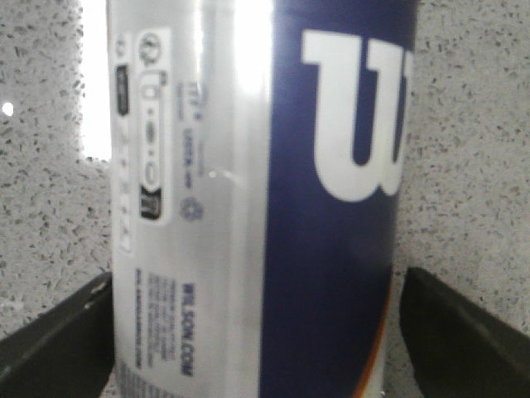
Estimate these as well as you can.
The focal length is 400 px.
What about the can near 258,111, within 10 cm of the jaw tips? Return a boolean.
true
